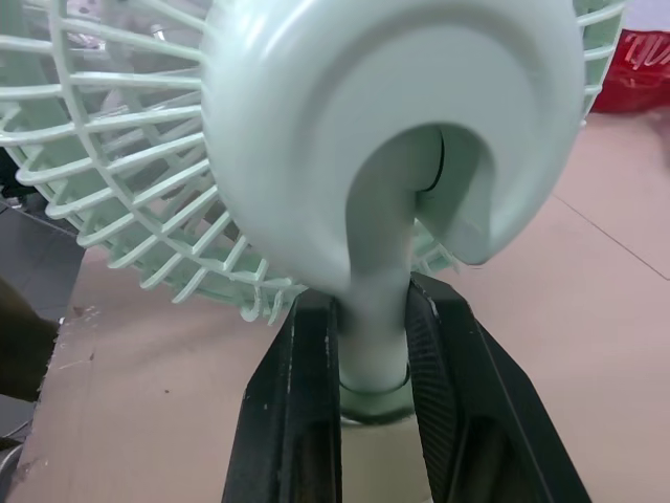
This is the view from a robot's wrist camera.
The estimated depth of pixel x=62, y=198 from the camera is 8 cm.
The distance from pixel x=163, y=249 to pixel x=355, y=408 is 6 cm.
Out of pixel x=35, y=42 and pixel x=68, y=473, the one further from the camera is pixel x=68, y=473.
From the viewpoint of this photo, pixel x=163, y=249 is 9 cm away.
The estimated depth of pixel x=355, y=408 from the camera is 10 cm.
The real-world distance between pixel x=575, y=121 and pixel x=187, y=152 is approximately 7 cm.
